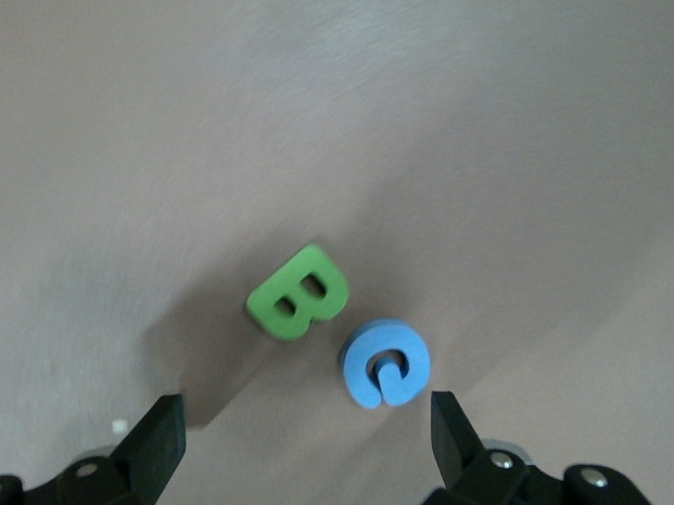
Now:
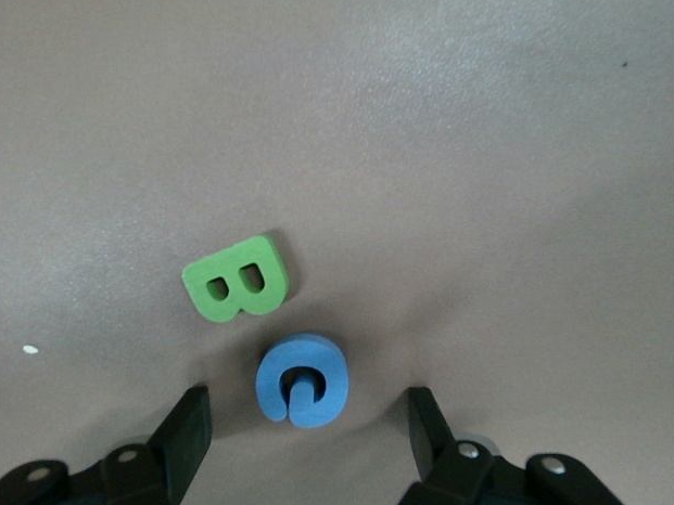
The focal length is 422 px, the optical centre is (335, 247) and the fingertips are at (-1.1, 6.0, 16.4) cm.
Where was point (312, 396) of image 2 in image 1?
[399, 374]
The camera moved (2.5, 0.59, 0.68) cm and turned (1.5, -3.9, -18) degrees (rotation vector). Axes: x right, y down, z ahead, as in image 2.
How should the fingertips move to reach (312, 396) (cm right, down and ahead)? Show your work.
Match in image 1: (399, 374)
Lens distortion: small
Without the rotation = (399, 374) rotated by (-1.5, 3.9, 18) degrees = (384, 406)
Parallax in x = 384 - 312 = 72 px
Pixels from centre = 384 - 335 = 49 px
Depth = (focal length × move right - pixels from centre × move ahead) / parallax = (422 × 2.5 - 49 × 0.68) / 72 = (1055 - 33.32) / 72 = 1021.68 / 72 = 14.2 cm
Right of the camera = (x - centre x) × depth / focal length = (312 - 335) × 14.2 / 422 = -0.8 cm
Down from the camera = (y - centre y) × depth / focal length = (396 - 247) × 14.2 / 422 = 5.0 cm
Offset = (right, down, depth) - fingertips = (-0.8, 5.0, 14.2) - (-1.1, 6.0, 16.4) = (0.3, -1.0, -2.2) cm
Would the fingertips close on that exact spot? maybe
